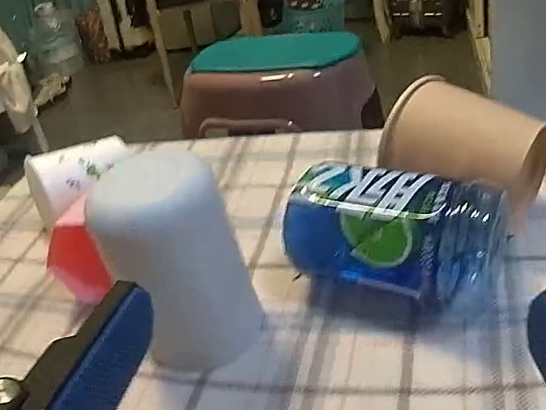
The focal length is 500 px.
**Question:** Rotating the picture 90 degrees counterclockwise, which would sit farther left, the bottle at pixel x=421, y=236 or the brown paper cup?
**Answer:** the brown paper cup

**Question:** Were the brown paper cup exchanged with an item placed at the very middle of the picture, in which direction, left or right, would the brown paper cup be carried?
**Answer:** left

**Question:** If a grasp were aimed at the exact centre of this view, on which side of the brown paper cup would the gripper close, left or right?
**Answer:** left

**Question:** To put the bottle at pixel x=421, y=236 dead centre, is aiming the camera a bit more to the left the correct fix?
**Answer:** no

